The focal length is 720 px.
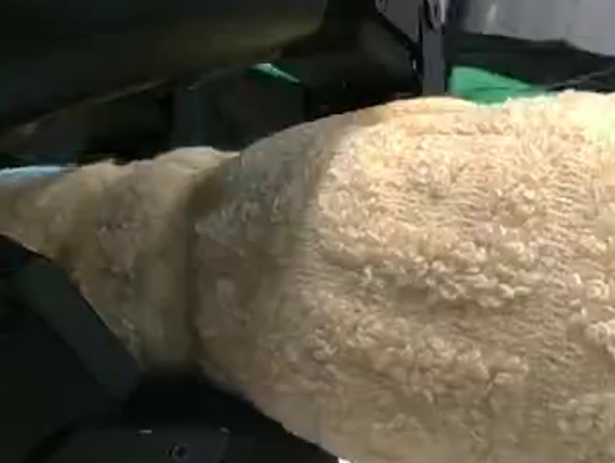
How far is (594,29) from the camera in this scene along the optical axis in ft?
6.143

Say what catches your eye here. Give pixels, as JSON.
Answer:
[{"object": "towel", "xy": [474, 291]}]

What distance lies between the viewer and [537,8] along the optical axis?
6.235 feet

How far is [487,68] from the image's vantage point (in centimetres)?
98.3

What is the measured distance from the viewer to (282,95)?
88.2 centimetres

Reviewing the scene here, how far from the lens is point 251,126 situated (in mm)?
906

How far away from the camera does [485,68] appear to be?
3.227 ft
